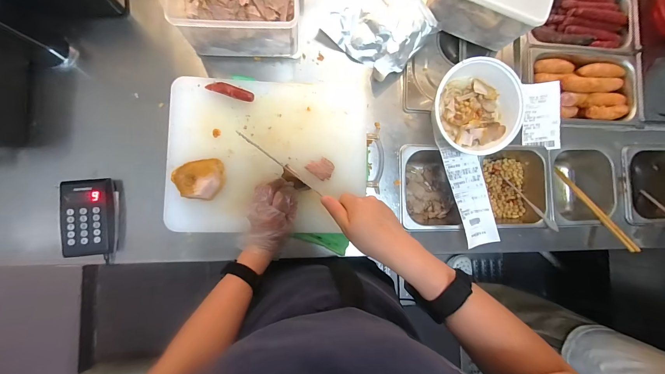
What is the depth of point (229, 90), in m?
0.486
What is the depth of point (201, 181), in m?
0.461
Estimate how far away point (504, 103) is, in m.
0.477
